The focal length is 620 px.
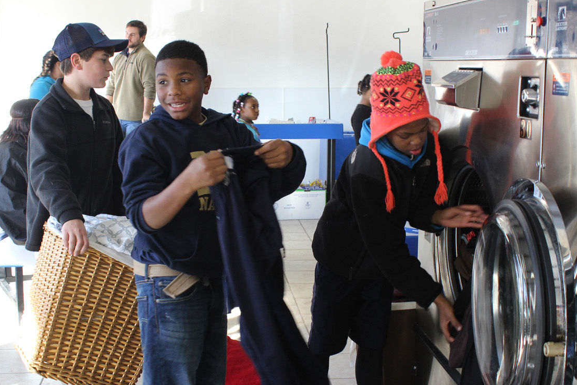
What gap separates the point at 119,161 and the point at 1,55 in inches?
240

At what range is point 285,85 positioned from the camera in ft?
23.9

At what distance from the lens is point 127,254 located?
2.03 meters

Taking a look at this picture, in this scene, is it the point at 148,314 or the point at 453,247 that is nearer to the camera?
the point at 148,314

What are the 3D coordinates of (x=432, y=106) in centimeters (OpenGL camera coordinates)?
(51, 30, -220)

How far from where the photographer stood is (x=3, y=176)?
3.07m

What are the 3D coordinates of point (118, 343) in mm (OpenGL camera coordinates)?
(-572, -508, -2078)

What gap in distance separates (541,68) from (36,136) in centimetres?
159

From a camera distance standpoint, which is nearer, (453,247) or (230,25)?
(453,247)

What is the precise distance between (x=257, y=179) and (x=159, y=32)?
19.3 feet

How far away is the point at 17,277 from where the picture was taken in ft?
11.4

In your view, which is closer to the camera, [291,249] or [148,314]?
[148,314]

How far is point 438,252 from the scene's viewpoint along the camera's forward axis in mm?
2213

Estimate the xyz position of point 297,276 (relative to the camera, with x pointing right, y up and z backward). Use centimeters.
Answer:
(7, -62, -458)

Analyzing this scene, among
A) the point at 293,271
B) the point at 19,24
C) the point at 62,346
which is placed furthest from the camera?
the point at 19,24

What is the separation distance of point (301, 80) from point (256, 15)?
2.92ft

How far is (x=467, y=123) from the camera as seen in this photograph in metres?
1.93

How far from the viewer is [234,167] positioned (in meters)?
1.55

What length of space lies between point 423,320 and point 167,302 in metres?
1.10

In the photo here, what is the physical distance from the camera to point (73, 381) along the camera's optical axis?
206 cm

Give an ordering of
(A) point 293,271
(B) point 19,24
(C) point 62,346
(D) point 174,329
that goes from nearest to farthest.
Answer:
(D) point 174,329 < (C) point 62,346 < (A) point 293,271 < (B) point 19,24

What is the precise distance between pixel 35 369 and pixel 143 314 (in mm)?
558

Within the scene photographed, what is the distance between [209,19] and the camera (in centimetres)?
707
